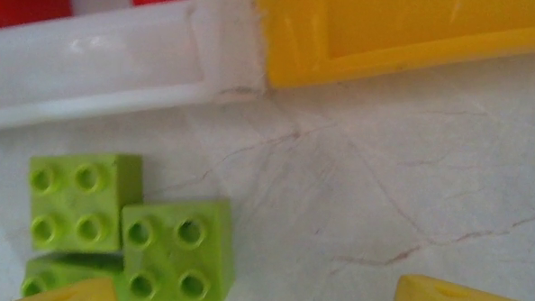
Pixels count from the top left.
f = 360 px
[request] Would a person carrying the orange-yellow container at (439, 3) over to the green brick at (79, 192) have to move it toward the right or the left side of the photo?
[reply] Left.
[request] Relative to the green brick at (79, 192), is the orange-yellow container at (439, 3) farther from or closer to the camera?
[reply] Closer.
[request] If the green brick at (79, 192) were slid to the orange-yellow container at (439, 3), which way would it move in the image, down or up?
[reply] Up.
